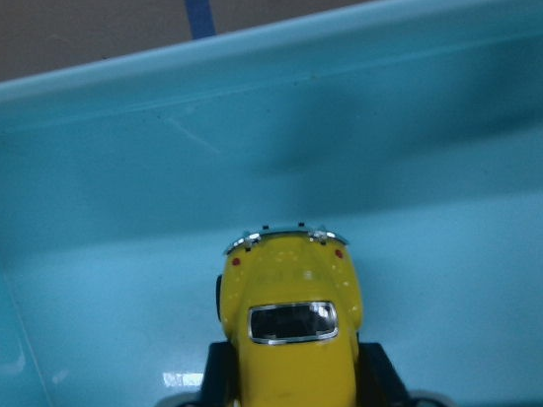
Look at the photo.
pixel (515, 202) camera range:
18.8 cm
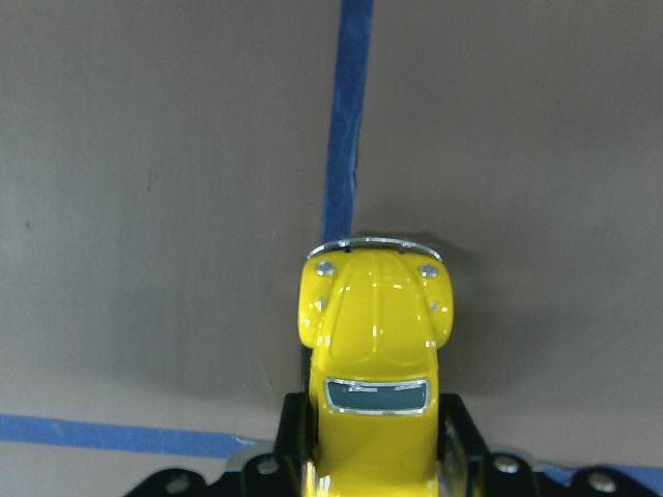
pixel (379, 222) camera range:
16.0 cm
